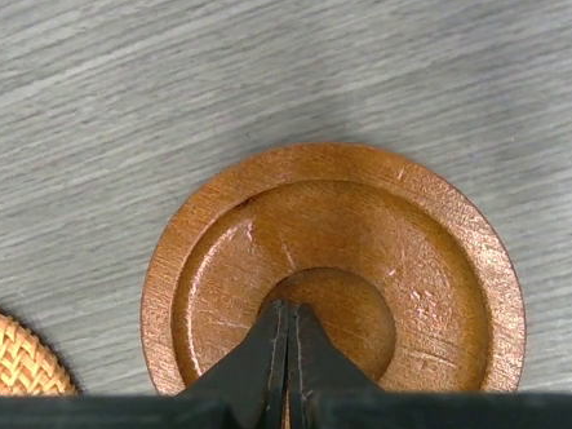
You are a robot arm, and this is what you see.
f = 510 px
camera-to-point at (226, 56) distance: 14.7 cm
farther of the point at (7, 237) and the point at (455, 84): the point at (7, 237)
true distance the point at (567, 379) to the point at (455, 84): 9.0 cm
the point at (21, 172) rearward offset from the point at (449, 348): 2.1 cm
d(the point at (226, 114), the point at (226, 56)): 1.6 cm
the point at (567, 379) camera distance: 14.2 cm
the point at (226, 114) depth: 14.9 cm
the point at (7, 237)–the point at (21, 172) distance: 2.2 cm
